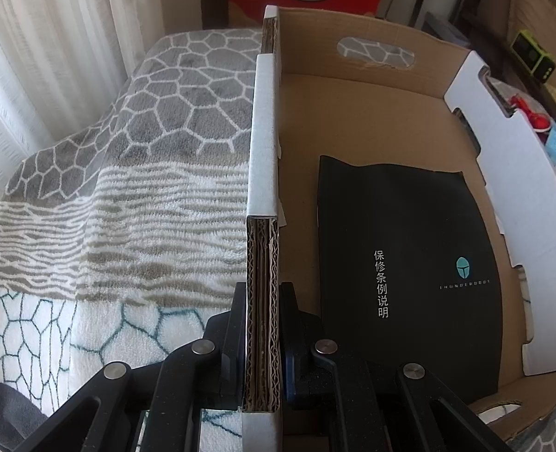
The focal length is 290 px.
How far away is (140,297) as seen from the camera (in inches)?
5.02

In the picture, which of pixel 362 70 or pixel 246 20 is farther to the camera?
pixel 246 20

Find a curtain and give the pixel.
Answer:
[11,60]

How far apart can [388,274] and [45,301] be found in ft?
0.801

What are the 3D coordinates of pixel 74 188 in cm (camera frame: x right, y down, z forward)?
(-18.5, -3.3, 21.1)

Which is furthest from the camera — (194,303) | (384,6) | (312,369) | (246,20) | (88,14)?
(384,6)

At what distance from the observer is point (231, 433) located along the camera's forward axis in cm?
10.2

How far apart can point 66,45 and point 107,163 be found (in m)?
0.191

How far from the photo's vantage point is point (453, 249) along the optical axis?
0.136 meters

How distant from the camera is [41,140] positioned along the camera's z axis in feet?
0.870

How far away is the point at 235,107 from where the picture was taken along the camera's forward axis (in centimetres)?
19.0

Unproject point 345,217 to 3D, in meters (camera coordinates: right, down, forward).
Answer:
(0.035, -0.005, 0.146)

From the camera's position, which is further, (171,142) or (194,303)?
(171,142)

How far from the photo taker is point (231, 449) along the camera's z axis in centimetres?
9.8

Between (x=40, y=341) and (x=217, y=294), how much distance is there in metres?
0.171

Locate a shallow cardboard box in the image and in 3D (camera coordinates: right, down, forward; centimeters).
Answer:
(381, 116), at (7.8, -8.1, 19.2)

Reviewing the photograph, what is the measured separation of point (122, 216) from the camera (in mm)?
146

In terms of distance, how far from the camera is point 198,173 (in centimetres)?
16.3

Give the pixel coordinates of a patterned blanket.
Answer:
(118, 208)

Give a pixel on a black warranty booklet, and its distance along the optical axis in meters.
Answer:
(409, 273), 0.133 meters

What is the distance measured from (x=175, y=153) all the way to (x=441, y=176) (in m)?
0.171
